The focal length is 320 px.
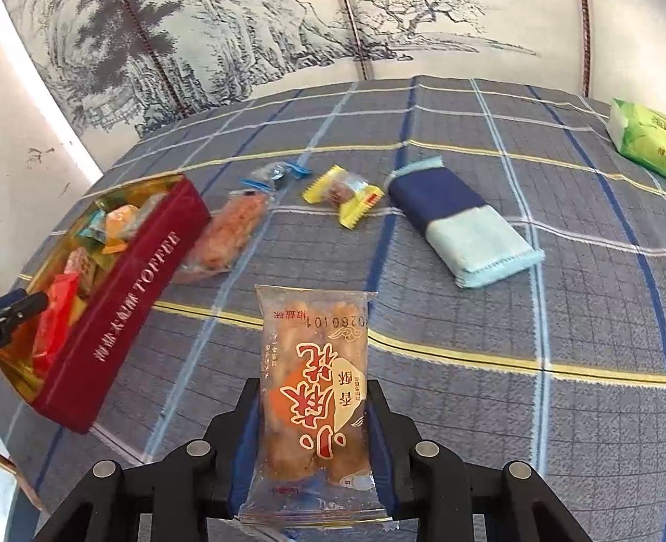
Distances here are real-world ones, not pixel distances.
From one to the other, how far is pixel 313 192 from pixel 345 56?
0.533 meters

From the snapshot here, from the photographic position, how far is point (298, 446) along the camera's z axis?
0.309ft

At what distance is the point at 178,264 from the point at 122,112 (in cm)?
85.4

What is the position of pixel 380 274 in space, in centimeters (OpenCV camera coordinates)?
(3.0, 0.2, 19.8)

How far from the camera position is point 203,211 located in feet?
0.925

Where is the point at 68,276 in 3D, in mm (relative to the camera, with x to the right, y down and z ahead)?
(-263, -3, 242)

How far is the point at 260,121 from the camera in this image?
1.519 feet

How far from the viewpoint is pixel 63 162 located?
0.826 m

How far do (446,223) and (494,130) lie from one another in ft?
0.665

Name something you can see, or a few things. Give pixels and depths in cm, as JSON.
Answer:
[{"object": "grey-blue plaid cloth", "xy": [570, 316], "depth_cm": 14.9}]

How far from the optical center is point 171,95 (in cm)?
70.0

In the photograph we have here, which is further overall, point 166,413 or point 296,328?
point 166,413

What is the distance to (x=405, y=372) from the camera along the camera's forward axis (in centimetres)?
15.3

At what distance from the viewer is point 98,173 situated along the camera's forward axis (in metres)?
0.935

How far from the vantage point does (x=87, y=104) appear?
70.4 centimetres

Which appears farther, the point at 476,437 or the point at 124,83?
the point at 124,83

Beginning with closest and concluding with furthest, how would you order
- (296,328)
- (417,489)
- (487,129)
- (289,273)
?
(417,489) → (296,328) → (289,273) → (487,129)

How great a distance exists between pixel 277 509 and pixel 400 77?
2.424 feet
